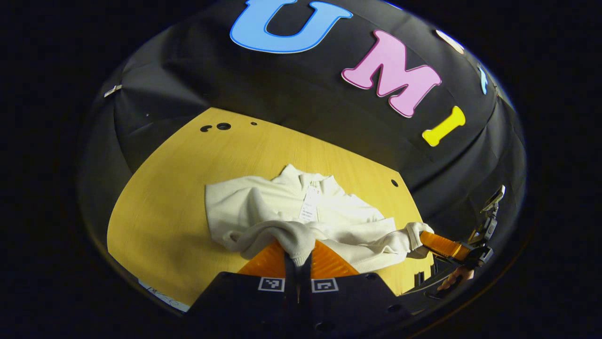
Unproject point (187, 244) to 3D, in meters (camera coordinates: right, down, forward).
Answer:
(-0.205, 0.148, 0.189)

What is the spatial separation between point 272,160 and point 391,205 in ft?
1.59

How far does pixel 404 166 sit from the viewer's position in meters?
0.66

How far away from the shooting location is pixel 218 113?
1.670ft

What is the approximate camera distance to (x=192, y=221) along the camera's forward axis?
224mm

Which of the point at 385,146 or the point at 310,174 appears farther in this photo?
the point at 385,146

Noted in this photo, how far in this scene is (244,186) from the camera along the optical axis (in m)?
0.32

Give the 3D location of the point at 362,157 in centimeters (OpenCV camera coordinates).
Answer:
(29.7, -8.6, 66.9)

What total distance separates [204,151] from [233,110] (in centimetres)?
27.1

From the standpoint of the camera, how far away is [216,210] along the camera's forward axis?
256 mm

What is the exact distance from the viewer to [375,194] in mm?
510

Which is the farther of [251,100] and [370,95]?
[251,100]

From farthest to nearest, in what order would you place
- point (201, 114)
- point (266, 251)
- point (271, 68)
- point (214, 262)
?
point (201, 114), point (271, 68), point (214, 262), point (266, 251)

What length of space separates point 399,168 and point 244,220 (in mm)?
766

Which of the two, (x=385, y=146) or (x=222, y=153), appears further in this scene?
(x=385, y=146)

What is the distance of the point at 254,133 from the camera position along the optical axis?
0.50 metres

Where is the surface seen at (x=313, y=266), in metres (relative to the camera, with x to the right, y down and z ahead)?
(0.010, 0.074, 0.087)

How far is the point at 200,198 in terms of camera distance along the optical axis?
0.27 m

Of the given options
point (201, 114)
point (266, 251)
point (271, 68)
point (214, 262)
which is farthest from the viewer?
point (201, 114)

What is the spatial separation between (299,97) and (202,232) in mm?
496

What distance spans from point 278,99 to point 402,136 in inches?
19.93

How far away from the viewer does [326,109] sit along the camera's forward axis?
45.9 centimetres

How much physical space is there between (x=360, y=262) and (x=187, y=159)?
1.452 feet
